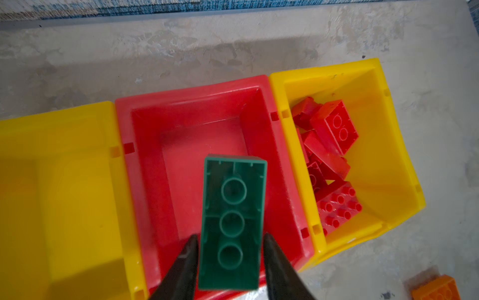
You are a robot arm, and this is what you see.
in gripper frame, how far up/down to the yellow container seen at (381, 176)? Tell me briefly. It's 20 millimetres down.
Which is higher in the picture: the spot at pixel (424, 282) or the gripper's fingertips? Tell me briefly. In the picture, the gripper's fingertips appear higher than the spot at pixel (424, 282).
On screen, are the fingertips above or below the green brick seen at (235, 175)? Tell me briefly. In the image, the fingertips are below the green brick seen at (235, 175).
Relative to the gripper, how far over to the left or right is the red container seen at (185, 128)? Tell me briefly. Should be 50 millimetres to the left.
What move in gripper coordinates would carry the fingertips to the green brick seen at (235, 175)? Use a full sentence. It's 3 millimetres to the right, 36 millimetres up and 8 millimetres forward.
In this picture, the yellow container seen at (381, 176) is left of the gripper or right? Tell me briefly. The yellow container seen at (381, 176)? right.
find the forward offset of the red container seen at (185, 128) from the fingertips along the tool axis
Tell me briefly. Around 125 millimetres to go.
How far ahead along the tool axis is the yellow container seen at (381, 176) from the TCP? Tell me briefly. The yellow container seen at (381, 176) is 81 millimetres ahead.
